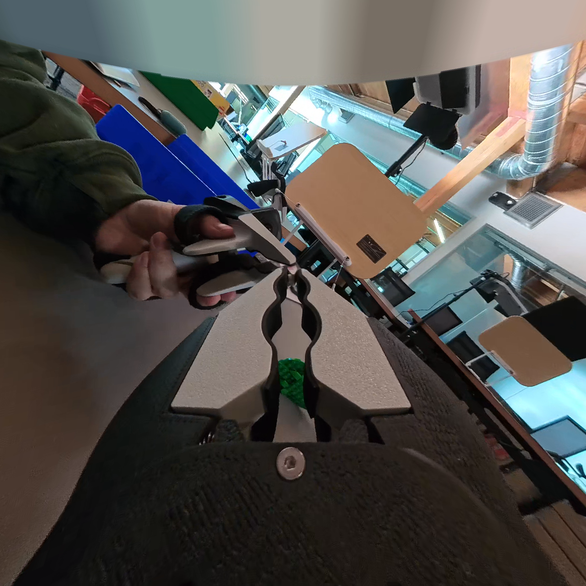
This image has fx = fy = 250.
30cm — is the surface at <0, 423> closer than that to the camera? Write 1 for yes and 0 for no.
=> 1
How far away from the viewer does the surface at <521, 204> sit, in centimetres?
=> The depth is 332.0cm.
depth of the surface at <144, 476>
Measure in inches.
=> Maybe 1.9in.
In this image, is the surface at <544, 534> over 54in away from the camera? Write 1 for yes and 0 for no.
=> 1
